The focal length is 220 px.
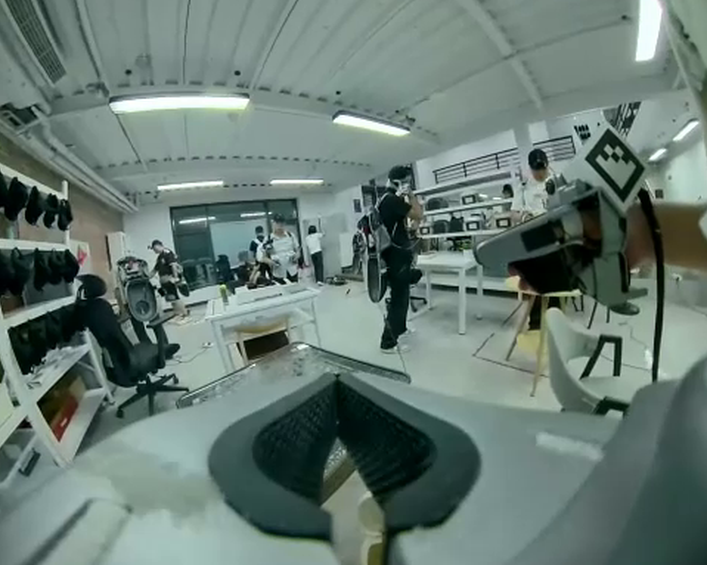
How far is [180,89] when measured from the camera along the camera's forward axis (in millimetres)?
1237

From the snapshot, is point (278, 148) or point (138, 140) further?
point (278, 148)

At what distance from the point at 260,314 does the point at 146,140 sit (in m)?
3.01

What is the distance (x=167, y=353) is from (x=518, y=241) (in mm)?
2120

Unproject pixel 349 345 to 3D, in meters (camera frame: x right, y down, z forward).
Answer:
(-0.040, 0.674, 2.336)

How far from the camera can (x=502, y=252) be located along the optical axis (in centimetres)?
20.8

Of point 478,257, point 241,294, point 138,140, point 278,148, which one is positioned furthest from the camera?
point 278,148

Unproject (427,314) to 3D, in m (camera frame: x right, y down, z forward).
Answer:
(0.934, 0.417, 2.794)

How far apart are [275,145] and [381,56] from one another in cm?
217.4

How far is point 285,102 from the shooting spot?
1.86 metres

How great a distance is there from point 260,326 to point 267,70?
7.393 feet

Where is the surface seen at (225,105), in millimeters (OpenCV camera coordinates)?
(-1074, -1513, 1361)

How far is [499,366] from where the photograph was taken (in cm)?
159.8

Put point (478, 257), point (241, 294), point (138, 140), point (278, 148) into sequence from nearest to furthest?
point (478, 257) < point (241, 294) < point (138, 140) < point (278, 148)

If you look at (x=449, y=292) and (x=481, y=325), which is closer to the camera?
(x=481, y=325)

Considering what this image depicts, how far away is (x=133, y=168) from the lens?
223.0 centimetres

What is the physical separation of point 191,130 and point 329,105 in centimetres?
183.4

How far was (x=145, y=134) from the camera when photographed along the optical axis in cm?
172.1

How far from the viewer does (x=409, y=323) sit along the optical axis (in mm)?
2609

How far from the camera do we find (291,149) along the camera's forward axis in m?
3.28

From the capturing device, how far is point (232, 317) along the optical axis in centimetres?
122.8

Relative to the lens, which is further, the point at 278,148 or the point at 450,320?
the point at 278,148

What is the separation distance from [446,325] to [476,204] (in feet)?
5.89
